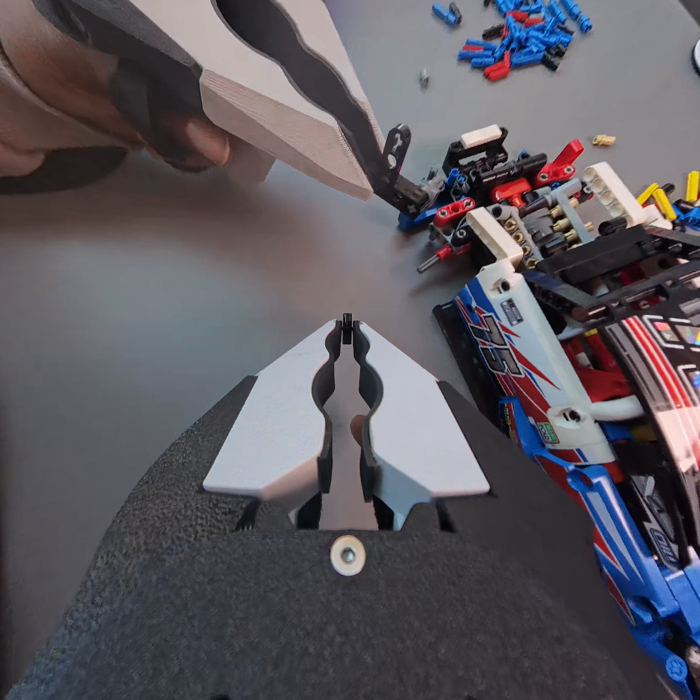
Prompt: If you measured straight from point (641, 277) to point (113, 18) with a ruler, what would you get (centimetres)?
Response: Around 22.6 centimetres.

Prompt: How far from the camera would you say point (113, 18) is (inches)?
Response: Somewhere near 3.3 inches.

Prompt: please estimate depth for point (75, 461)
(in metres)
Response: Estimated at 0.163 metres.

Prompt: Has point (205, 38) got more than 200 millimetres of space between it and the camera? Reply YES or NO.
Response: NO

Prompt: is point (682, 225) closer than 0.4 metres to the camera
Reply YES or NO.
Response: YES

